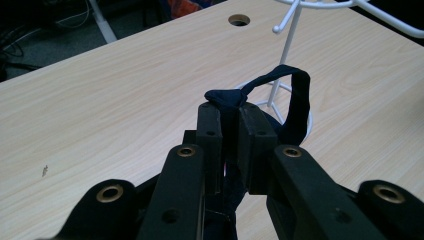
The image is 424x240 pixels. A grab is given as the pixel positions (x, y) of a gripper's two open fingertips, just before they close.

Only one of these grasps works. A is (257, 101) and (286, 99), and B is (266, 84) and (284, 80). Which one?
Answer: A

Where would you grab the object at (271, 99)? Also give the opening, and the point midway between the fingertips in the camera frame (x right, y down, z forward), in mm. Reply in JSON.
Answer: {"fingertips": [[264, 103], [280, 98]], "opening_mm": 27, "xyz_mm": [93, -30, 336]}

